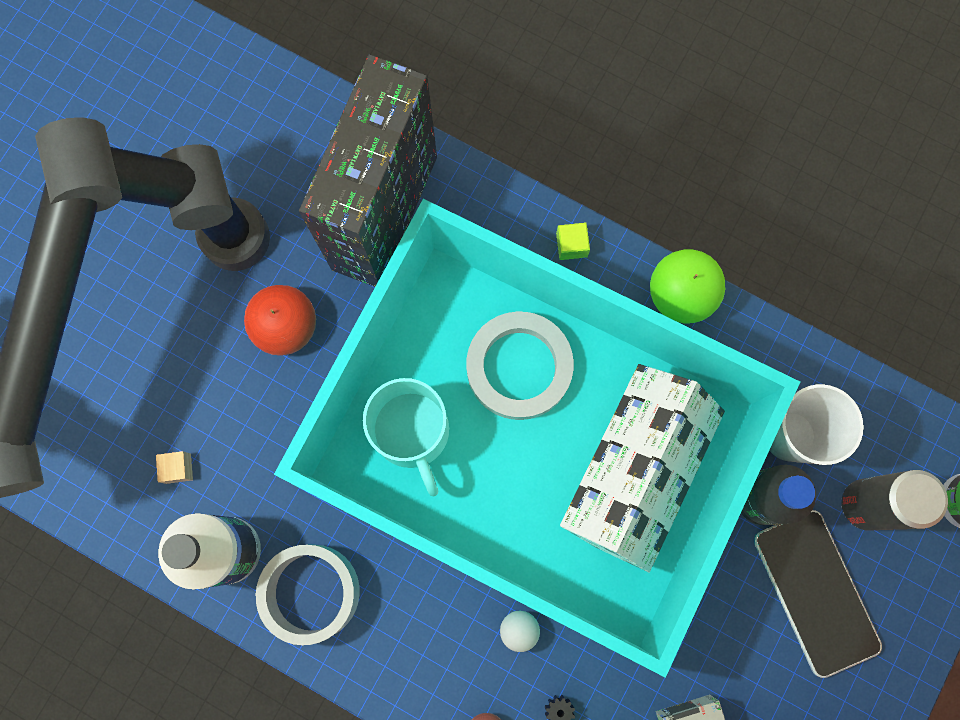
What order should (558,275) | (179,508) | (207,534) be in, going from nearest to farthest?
(207,534) < (558,275) < (179,508)

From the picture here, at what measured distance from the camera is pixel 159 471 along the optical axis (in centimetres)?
102.6

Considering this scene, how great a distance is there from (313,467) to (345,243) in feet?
0.790

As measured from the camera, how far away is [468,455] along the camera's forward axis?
1.052 meters

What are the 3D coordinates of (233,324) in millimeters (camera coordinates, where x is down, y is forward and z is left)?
(-38, 1082, 265)

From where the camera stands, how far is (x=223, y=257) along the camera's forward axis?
1.059 m

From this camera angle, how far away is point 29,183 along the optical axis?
43.75 inches

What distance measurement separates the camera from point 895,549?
3.400 ft

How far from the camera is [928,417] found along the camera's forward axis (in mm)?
1061

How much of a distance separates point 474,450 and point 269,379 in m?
0.231

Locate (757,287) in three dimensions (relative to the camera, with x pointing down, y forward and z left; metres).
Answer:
(-0.132, 1.833, -0.505)

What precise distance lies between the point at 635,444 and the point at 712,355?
11.3 cm

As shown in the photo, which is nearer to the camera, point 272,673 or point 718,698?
point 718,698

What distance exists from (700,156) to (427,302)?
38.47 inches

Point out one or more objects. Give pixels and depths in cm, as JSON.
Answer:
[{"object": "can", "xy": [895, 501], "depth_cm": 91.3}, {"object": "box", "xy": [644, 466], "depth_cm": 95.6}]

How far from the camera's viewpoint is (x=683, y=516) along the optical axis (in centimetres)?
104.0

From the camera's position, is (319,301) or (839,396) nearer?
(839,396)

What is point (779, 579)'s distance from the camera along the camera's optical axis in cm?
102.3
